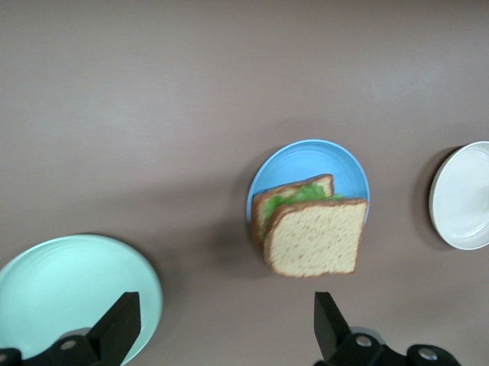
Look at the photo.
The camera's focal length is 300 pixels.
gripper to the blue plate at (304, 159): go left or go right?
right
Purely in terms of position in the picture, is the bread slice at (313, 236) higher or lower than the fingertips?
Higher.
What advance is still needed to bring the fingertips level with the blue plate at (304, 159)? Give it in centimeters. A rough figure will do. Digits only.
30
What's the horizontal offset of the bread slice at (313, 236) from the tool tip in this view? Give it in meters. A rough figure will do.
right by 0.10
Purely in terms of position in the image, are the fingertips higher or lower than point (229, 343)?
Higher.
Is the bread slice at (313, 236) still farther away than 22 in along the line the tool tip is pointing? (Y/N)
N.
